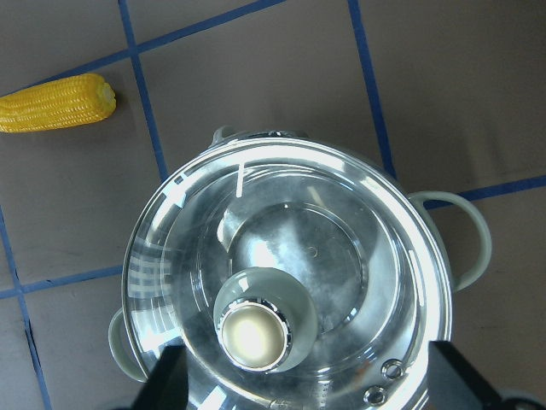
end effector centering move for the lid @ 270,200 - left: 1.7 cm / up: 4.4 cm
the lid @ 270,200 ahead of fingertips along the tool axis - 20.8 cm
alignment offset from the gripper's centerline to the corn - left: 22.2 cm / up: 14.5 cm
forward distance from fingertips along the approach axis to the corn - 27.2 cm
